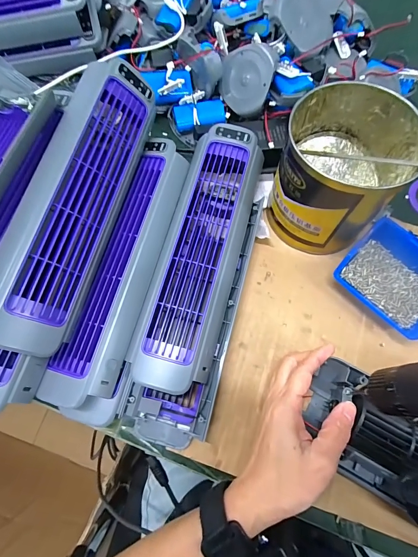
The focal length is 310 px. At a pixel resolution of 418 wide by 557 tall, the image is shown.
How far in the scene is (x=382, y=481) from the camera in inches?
9.79

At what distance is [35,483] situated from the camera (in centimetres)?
70.0

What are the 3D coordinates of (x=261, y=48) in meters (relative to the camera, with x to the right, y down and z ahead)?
(0.064, -0.279, 0.373)

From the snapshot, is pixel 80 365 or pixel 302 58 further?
pixel 302 58

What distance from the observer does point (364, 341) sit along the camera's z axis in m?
0.341

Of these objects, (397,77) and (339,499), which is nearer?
(339,499)

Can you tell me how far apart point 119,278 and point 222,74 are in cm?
29.8

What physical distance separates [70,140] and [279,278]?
0.261 meters

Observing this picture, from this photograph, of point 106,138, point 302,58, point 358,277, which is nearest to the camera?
point 106,138

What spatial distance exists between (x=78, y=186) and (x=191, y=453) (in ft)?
0.920

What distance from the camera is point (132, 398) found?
0.299m

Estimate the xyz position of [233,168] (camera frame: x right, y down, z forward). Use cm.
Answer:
(2.8, -12.5, 34.8)

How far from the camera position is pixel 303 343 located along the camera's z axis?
339 mm

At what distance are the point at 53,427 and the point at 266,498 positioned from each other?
0.942 metres

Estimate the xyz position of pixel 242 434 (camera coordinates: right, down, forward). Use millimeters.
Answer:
(34, 158, 311)

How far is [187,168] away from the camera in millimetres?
365

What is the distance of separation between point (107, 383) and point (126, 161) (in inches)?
8.80

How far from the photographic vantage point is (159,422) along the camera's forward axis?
1.013 feet

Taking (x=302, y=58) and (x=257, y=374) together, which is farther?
(x=302, y=58)

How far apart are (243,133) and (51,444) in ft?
3.386

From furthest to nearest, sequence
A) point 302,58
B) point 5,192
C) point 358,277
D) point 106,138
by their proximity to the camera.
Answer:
point 302,58 > point 358,277 > point 106,138 > point 5,192

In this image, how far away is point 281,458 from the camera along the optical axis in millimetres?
238

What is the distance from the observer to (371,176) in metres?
0.347
